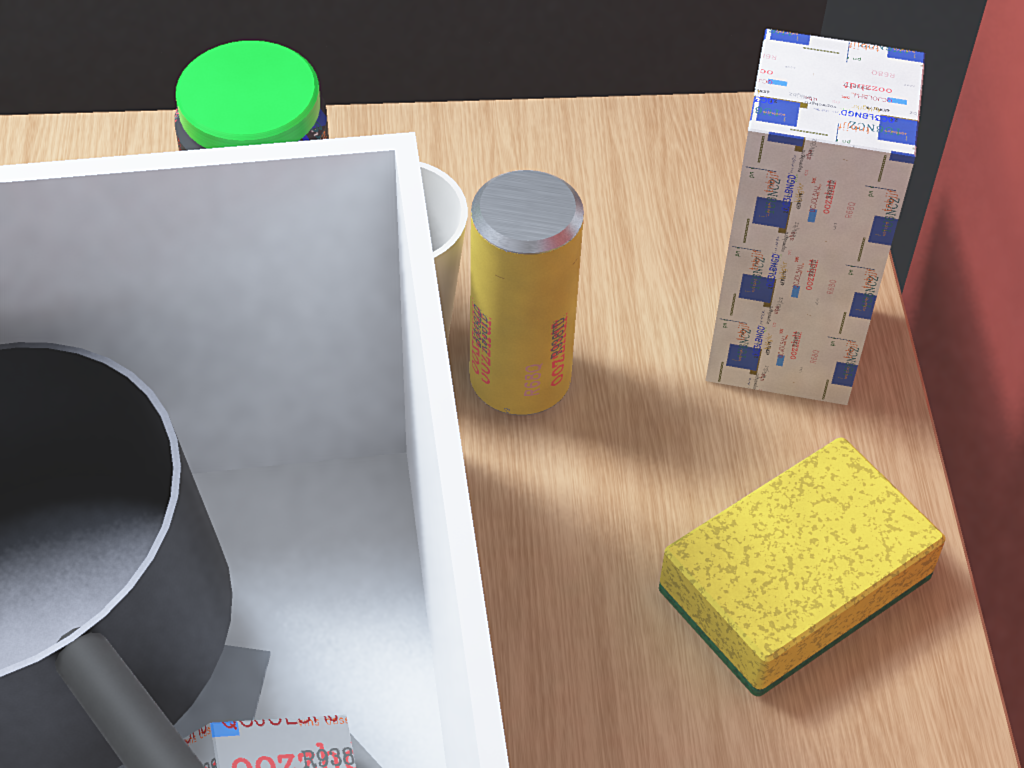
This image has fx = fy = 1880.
Q: The can at (524, 290) is how far from the camera? Tell me briefly.
A: The depth of the can at (524, 290) is 88.6 centimetres.
Q: Is the sponge at (799, 565) nearer to the point the photo was taken from than point (919, 240)? (Y/N)
A: Y.
Q: Which is nearer in depth, the box at (815, 213) or point (44, 160)? Answer in a sentence.
A: Of point (44, 160) and the box at (815, 213), the one nearer the lens is the box at (815, 213).
Q: Can you tell if point (444, 702) is closer to the camera than point (156, 143)? (Y/N)
A: Y.
